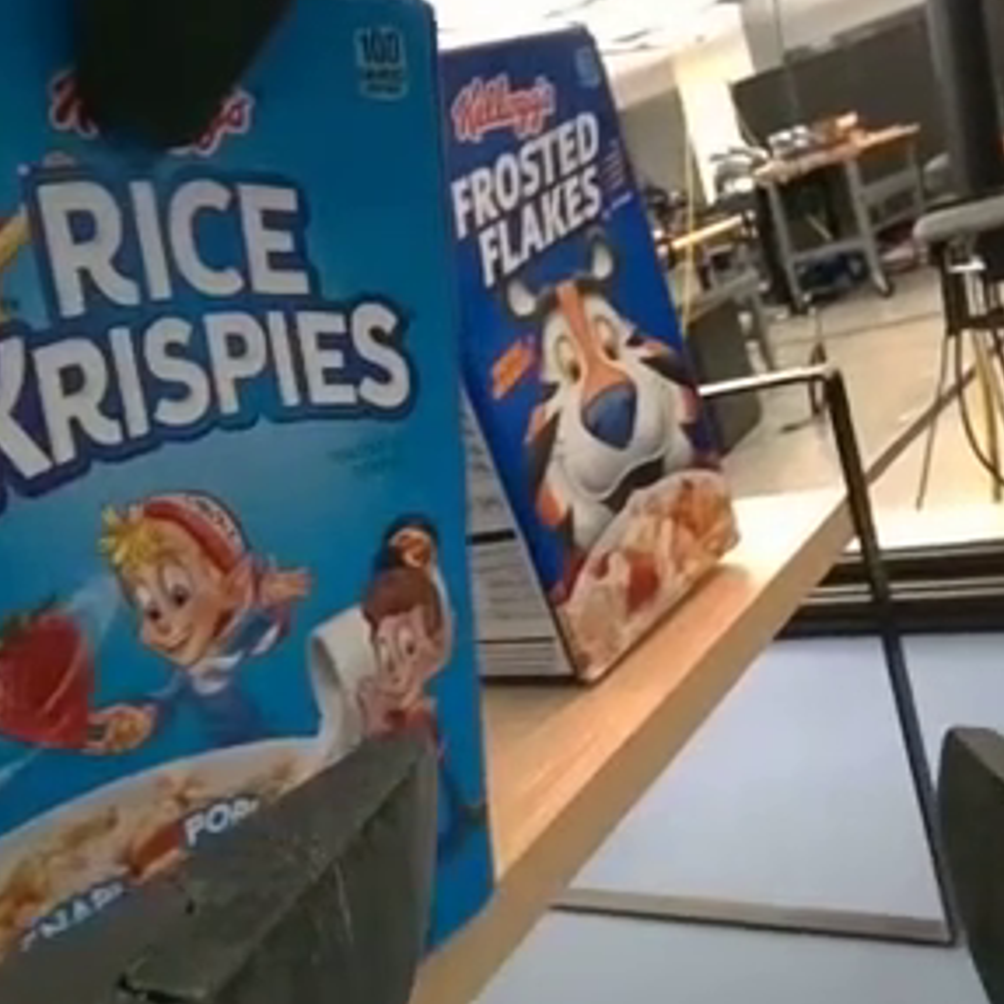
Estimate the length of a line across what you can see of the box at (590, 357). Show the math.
Actual span ≈ 12.8 cm
Endpoints: (569, 33), (611, 661)
Apparent span = √((611 − 569)² + (661 − 33)²) = 629 px
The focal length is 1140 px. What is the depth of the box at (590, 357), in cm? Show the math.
Depth = focal length × actual span / apparent span = 1140 × 12.8 / 629 = 23.2 cm
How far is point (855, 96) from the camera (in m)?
4.824
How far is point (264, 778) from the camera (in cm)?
12.7
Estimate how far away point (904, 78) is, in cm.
474.7
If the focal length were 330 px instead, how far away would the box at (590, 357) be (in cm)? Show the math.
Depth = focal length × actual span / apparent span = 330 × 12.8 / 629 = 6.7 cm
